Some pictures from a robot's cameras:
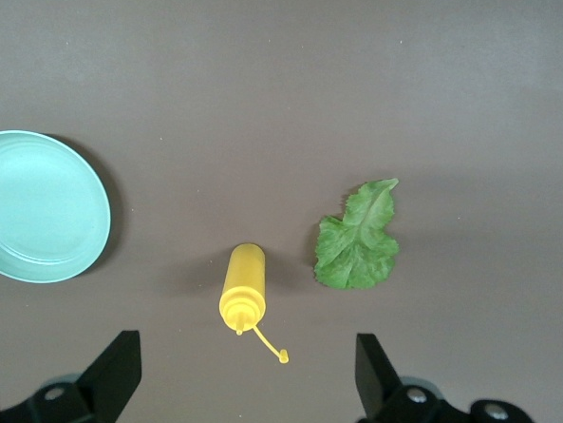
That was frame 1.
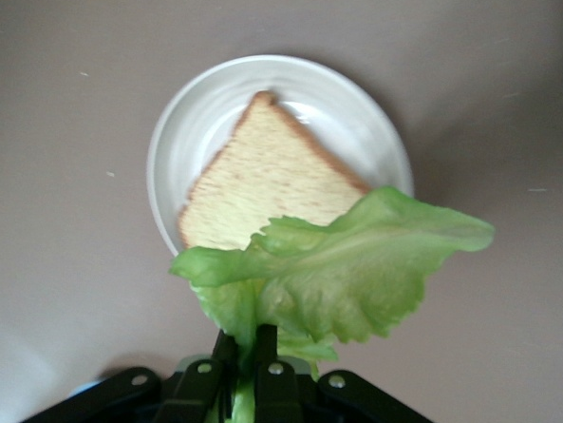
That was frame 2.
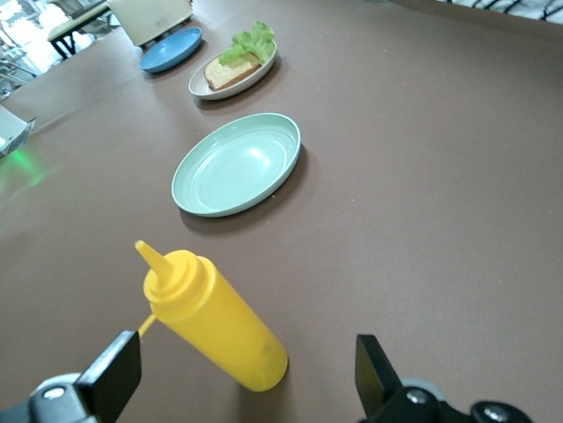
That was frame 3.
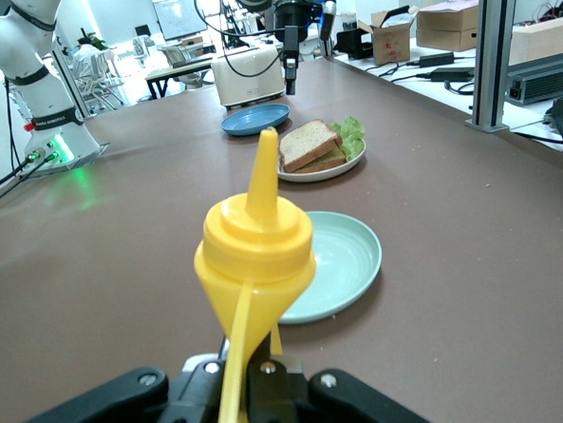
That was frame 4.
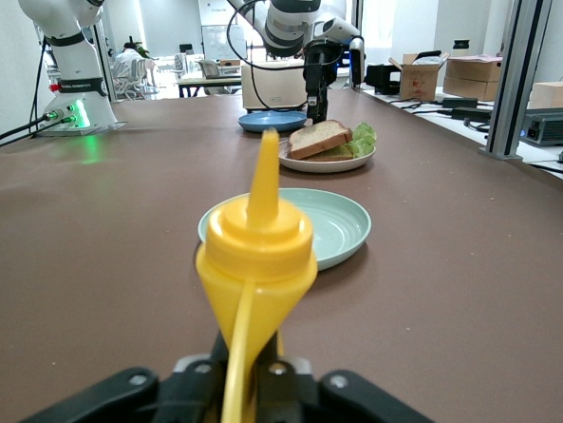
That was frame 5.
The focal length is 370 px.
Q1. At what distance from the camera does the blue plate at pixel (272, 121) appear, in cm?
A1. 105.5

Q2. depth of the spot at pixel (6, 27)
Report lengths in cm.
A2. 127.7

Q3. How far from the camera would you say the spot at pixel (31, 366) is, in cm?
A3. 27.3

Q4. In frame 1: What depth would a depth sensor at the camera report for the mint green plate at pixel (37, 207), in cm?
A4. 47.0

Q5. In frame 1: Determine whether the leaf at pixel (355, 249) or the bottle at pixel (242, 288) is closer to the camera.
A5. bottle

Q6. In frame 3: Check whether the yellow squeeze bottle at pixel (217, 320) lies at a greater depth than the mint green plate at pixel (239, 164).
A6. no

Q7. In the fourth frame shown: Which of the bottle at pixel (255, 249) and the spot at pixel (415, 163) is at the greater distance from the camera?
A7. spot at pixel (415, 163)

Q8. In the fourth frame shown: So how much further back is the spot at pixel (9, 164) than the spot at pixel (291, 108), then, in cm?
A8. 17.7

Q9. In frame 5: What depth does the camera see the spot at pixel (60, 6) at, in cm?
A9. 93.5

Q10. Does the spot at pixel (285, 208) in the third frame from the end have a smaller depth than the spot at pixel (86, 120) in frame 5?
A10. yes

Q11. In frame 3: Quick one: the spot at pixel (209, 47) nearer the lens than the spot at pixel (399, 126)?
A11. no

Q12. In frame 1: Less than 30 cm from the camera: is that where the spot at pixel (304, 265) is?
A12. no

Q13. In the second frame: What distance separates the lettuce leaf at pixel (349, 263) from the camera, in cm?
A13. 14.1

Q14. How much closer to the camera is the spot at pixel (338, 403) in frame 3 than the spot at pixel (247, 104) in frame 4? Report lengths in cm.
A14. 99.8

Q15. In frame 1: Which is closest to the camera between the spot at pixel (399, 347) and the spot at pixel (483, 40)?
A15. spot at pixel (483, 40)

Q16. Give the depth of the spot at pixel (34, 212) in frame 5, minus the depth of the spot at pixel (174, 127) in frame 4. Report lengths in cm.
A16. -66.4

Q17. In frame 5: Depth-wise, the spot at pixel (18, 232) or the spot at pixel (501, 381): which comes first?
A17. spot at pixel (501, 381)

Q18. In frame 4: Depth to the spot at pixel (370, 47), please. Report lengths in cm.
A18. 159.3

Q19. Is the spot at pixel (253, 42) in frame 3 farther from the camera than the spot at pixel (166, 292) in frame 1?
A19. yes

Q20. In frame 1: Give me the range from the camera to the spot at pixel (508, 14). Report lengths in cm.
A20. 43.9

